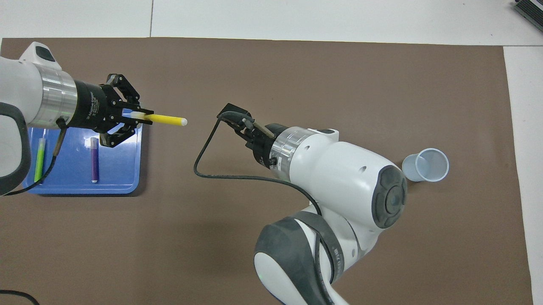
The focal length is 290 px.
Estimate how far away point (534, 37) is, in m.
0.939
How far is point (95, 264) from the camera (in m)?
0.822
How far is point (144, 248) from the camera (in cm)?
82.6
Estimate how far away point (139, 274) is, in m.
0.819
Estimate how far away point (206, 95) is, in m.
0.903
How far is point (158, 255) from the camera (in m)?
0.828
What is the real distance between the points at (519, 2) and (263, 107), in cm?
90.2
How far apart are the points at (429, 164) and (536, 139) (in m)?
0.358
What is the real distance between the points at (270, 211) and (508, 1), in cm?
104.8
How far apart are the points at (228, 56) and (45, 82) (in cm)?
60.4
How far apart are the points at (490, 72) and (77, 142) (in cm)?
130.5
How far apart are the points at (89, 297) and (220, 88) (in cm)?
70.7
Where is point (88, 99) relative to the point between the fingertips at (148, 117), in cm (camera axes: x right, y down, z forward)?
-2.1, -0.7, -16.5
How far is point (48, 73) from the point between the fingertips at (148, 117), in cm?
22.2
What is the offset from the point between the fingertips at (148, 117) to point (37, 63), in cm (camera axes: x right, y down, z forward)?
-6.7, -5.0, -20.7
